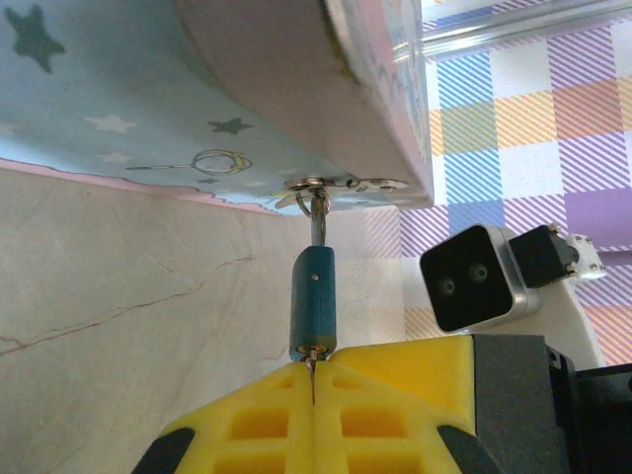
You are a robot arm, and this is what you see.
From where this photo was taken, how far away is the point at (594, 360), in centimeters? 14.7 centimeters.
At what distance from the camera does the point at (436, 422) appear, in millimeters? 64 millimeters.
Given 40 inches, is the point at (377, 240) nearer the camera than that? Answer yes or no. Yes.
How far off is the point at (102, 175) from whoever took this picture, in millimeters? 89 millimeters.
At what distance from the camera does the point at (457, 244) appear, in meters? 0.180 meters.
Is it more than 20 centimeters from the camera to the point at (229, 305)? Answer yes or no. No.
